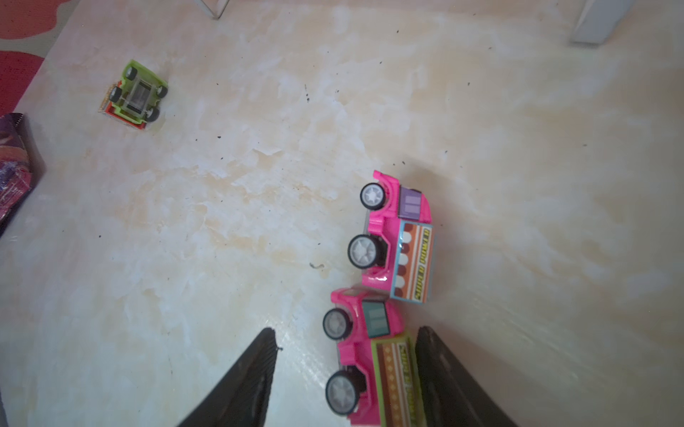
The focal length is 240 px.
How far does pixel (162, 287) lie from the point of view of this shot? A rough figure will do. Answer: 18 cm.
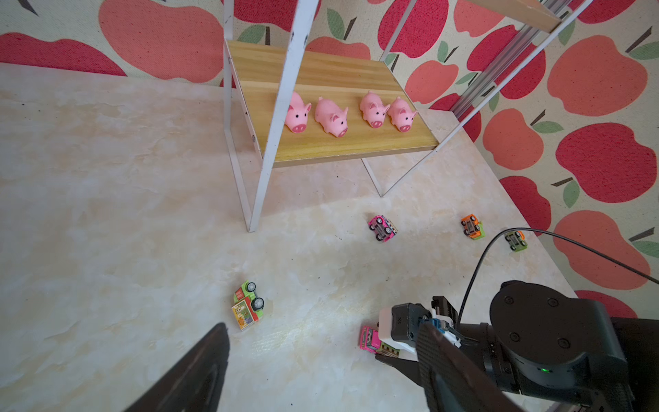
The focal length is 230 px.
How far does pixel (559, 393) lie from the point of view of this shot? A rough figure will do. Answer: 18 cm.
